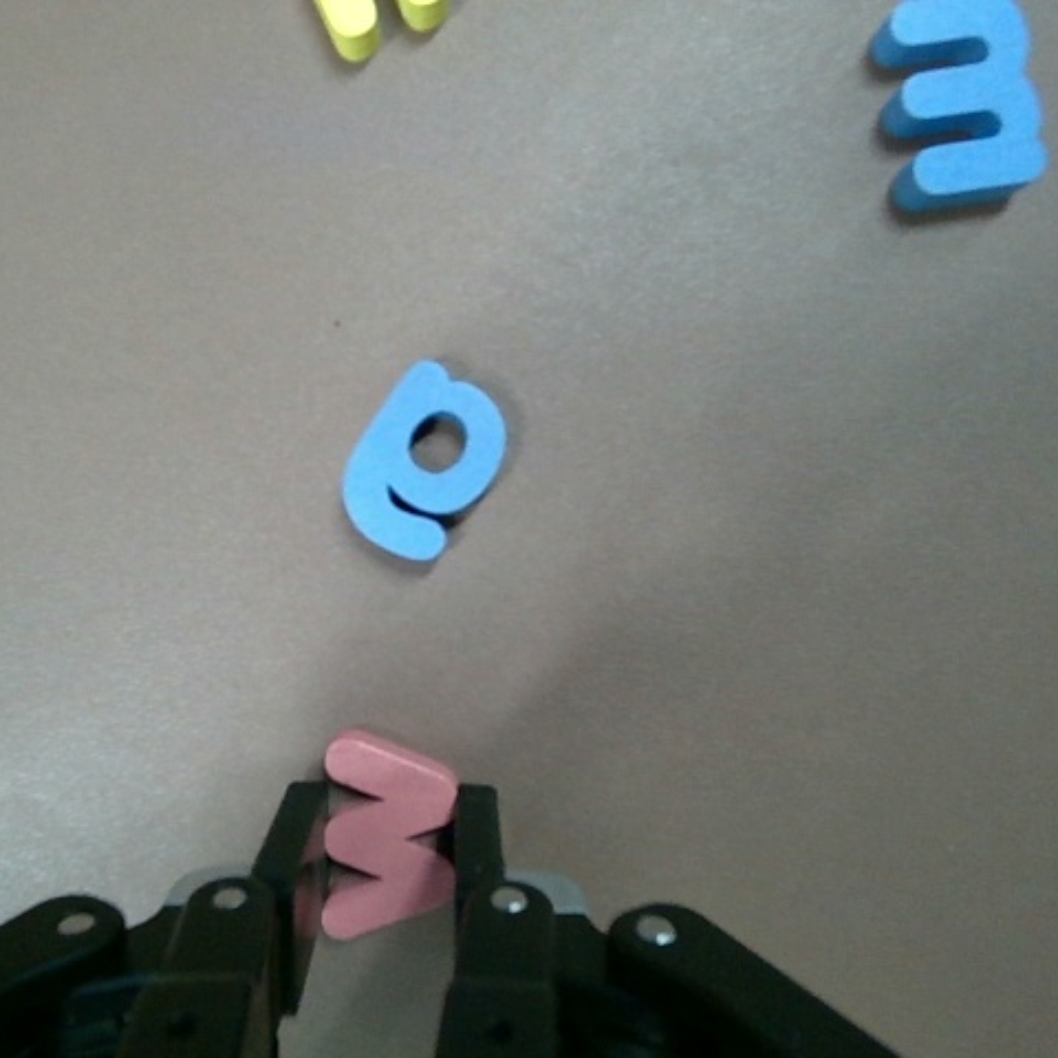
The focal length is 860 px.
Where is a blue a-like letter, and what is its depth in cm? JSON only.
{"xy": [384, 474], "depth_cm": 15.2}
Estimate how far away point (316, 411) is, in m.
0.161
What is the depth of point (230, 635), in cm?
16.0
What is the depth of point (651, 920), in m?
0.111
